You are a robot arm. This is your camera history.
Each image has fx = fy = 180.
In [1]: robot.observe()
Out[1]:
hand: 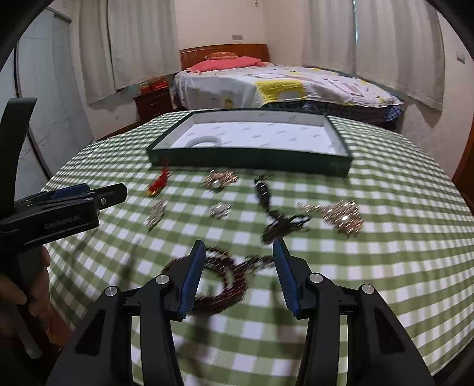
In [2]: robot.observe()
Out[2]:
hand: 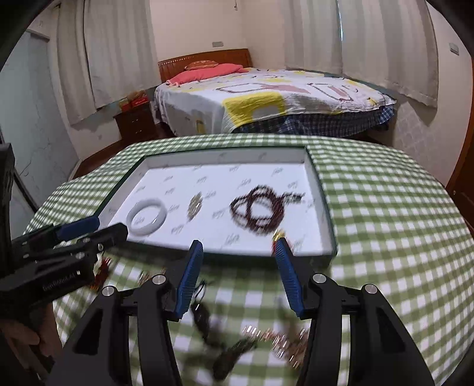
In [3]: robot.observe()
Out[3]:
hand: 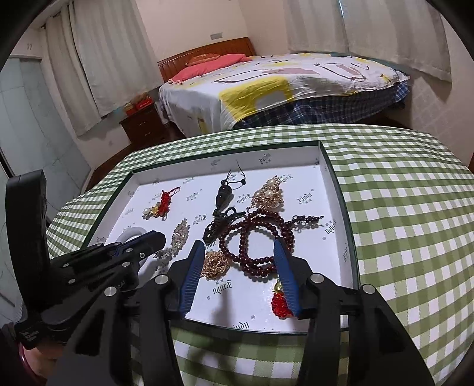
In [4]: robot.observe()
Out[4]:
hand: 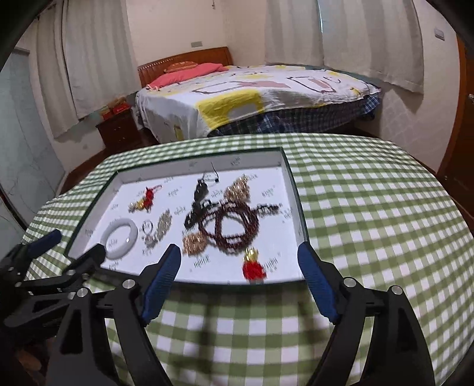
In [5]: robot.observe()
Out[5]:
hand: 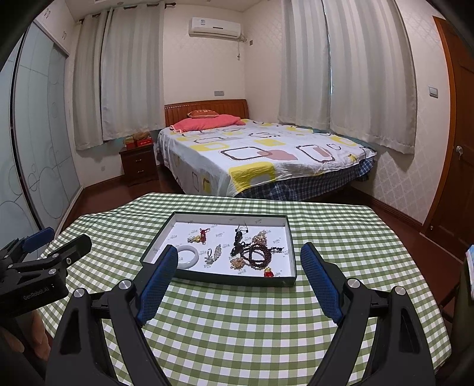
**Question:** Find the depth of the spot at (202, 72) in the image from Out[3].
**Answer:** Roughly 153.9 cm

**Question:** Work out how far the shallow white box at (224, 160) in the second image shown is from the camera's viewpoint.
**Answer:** Roughly 32.9 cm

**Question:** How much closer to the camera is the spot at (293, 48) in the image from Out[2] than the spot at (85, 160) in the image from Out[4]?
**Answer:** 37.1 cm

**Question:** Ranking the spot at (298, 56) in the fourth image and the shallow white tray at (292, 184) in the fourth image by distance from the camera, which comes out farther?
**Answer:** The spot at (298, 56) in the fourth image

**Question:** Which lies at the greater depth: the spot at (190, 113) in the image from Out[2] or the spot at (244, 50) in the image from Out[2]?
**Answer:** The spot at (244, 50) in the image from Out[2]

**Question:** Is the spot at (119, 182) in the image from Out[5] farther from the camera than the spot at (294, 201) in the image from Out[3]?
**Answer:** Yes

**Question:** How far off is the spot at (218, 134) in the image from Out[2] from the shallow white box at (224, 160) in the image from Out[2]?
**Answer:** Roughly 21.0 cm

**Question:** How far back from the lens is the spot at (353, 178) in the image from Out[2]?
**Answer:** Roughly 26.9 cm

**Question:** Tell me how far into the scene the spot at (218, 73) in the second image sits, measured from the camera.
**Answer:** Roughly 169.0 cm

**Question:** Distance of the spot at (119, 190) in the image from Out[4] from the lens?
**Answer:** Roughly 31.4 cm

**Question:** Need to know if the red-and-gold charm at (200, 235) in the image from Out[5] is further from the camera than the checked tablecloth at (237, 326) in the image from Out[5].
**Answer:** Yes

